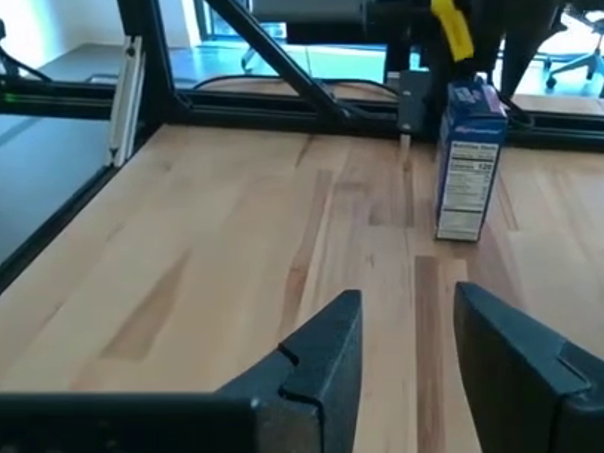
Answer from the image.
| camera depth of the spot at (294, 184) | 50.8 cm |
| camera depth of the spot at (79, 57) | 354.8 cm |
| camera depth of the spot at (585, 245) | 41.0 cm |
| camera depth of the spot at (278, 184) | 50.9 cm |
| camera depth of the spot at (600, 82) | 283.7 cm |
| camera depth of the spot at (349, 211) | 46.8 cm |
